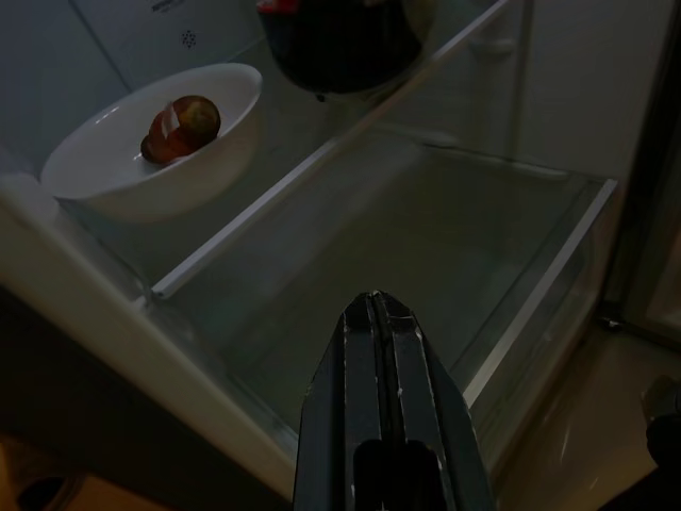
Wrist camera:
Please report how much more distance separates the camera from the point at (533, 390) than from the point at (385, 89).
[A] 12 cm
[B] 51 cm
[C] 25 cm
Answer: C
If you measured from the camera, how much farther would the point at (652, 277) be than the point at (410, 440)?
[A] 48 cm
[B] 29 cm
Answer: A
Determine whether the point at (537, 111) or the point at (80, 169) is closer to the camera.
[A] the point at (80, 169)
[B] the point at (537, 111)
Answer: A
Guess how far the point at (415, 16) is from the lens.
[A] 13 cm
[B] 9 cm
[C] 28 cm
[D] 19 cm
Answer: C
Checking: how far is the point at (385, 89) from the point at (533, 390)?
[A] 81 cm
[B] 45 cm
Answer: B
